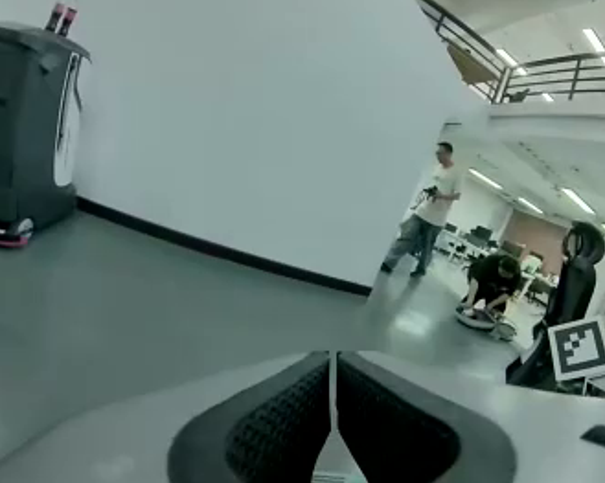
- I need the actual distance from the spot at (114, 388) to the spot at (335, 215), not the on-screen one. I need it in m.
- About 1.64 m
- For this image, determine the depth of the tall white wall located at (232, 63). I need it in m.
- About 1.53 m
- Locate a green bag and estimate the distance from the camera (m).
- Can't see any green bag
- Estimate the camera's range to the spot at (399, 179). I need it in m.
- About 1.98 m
